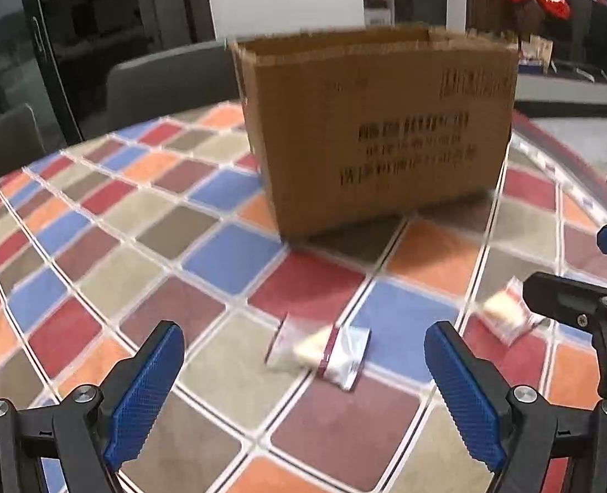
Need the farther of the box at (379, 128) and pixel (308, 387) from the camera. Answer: The box at (379, 128).
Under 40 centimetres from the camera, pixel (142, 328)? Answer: Yes.
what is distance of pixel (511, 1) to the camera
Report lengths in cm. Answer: Roughly 165.1 centimetres.
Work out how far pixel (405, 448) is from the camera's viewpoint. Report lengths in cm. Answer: Roughly 16.2 centimetres.
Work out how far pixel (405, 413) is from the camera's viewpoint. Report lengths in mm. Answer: Roughly 177 millimetres.
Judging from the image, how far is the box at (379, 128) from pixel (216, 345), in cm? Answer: Roughly 19.0 centimetres.
